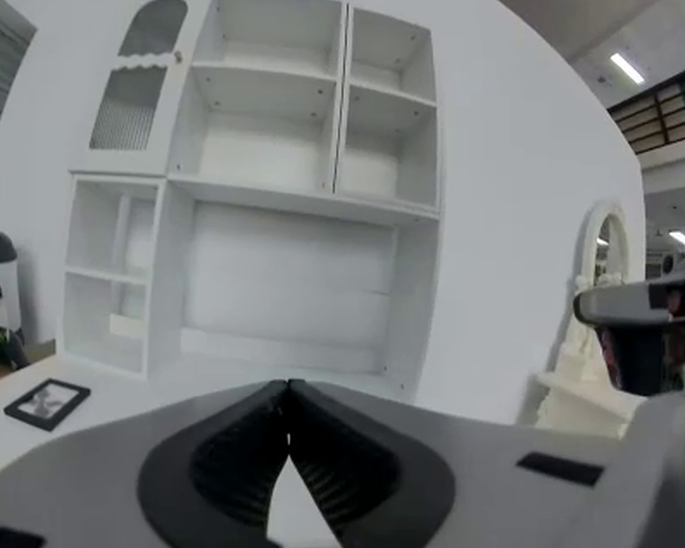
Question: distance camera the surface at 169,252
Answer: 56.7 cm.

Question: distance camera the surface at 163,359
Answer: 59.3 cm.

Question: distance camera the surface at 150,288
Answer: 49.1 cm.

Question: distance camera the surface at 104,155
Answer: 42.4 cm.

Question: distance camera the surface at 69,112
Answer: 60.5 cm.

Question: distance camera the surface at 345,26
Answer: 56.9 cm.

